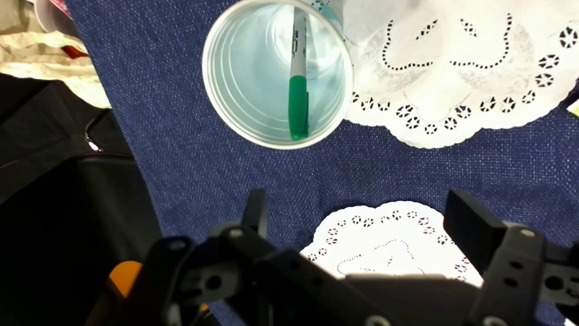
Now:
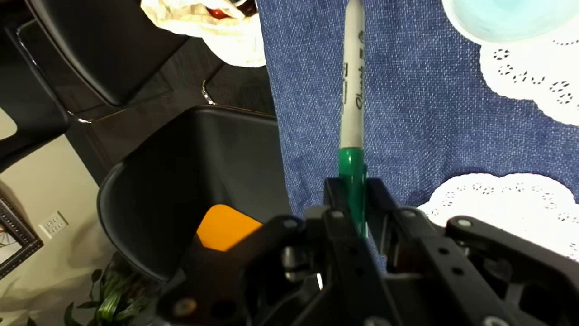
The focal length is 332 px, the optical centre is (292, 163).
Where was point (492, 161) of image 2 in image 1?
[365, 192]
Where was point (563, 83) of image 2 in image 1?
[408, 107]
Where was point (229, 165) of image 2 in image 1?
[128, 217]
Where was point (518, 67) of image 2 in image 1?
[363, 94]
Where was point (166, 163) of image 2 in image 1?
[43, 225]
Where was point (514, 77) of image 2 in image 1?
[361, 104]
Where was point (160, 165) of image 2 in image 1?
[34, 229]
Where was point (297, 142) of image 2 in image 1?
[166, 191]
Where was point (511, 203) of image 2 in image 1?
[393, 233]
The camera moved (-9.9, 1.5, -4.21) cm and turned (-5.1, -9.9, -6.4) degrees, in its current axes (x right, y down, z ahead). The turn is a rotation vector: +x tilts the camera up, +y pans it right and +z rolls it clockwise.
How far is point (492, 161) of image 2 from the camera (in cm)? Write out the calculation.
In image 1: (365, 192)
Lens distortion: small
With the camera's turn undone = (365, 192) rotated by (5.1, 9.9, 6.4) degrees = (425, 175)
Shift in x = 425 - 492 = -67 px
Pixels from centre = 425 - 292 = 133 px
Depth = (focal length * move right - pixels from centre * move ahead) / shift = (332 * (-9.9) - 133 * (-4.21)) / (-67) = (-3286.8 - (-559.93)) / (-67) = -2726.87 / (-67) = 40.7 cm
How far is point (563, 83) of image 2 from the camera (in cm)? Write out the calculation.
In image 1: (408, 107)
Lens distortion: small
With the camera's turn undone = (408, 107) rotated by (5.1, 9.9, 6.4) degrees = (488, 88)
Shift in x = 488 - 563 = -75 px
Pixels from centre = 488 - 292 = 196 px
Depth = (focal length * move right - pixels from centre * move ahead) / shift = (332 * (-9.9) - 196 * (-4.21)) / (-75) = (-3286.8 - (-825.16)) / (-75) = -2461.64 / (-75) = 32.8 cm
